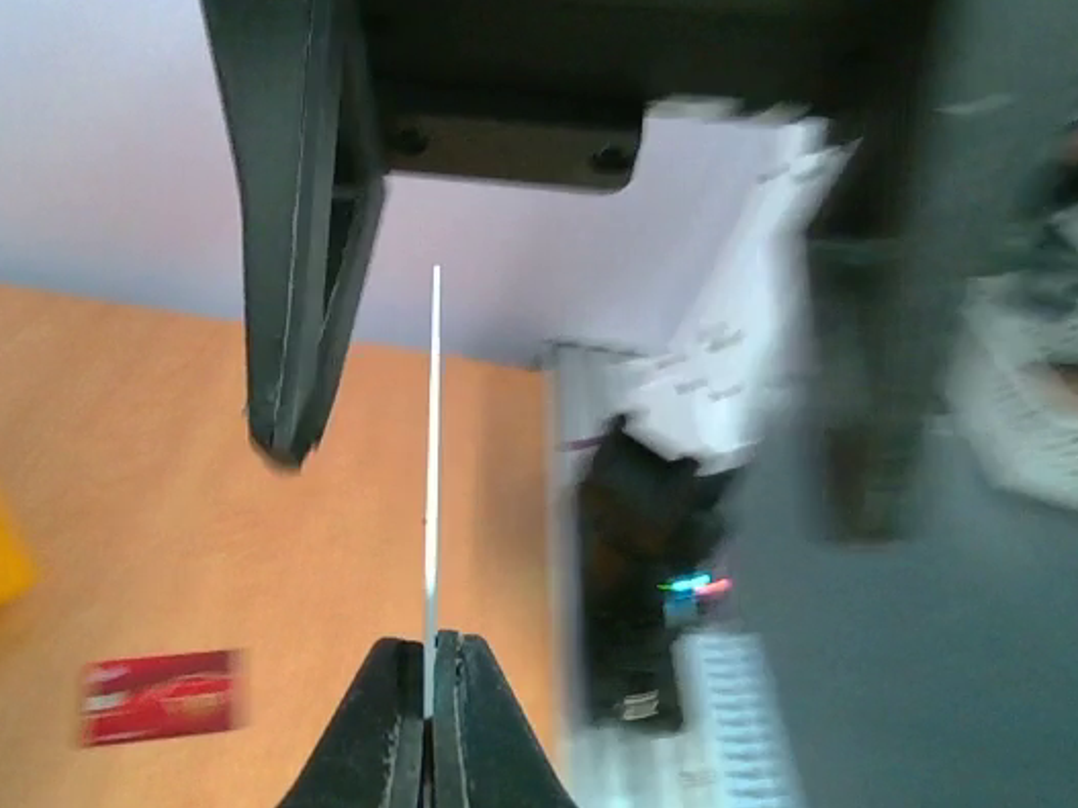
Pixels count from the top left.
true width of the card at (150, 698) - 48 mm
the card at (150, 698) overall length - 87 mm
the card at (150, 698) z distance from camera - 456 mm
